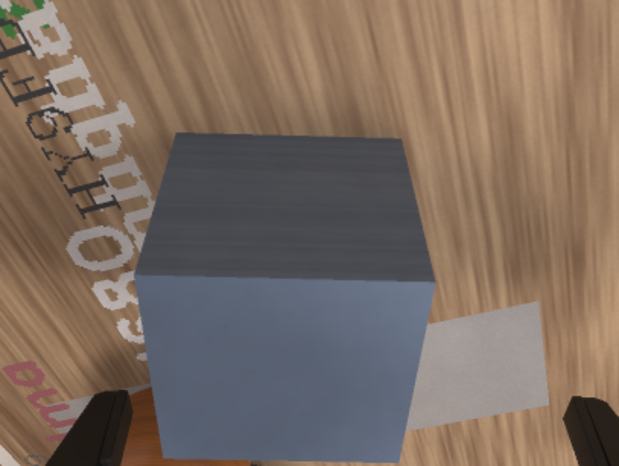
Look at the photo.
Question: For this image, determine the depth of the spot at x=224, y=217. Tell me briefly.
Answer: 119 millimeters from the camera.

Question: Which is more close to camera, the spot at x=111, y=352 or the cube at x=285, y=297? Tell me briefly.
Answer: Looks like the cube at x=285, y=297.

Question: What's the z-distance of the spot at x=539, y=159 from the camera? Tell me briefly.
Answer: 148 millimeters or so.

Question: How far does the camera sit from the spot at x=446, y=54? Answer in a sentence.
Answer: It's 135 millimeters away.

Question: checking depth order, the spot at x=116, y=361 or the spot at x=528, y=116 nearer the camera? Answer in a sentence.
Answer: I'd say the spot at x=528, y=116.

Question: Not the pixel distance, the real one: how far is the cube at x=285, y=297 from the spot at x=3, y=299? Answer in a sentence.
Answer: My estimate is 96 millimeters.

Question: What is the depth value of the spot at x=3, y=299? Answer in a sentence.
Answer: The depth is 170 millimeters.

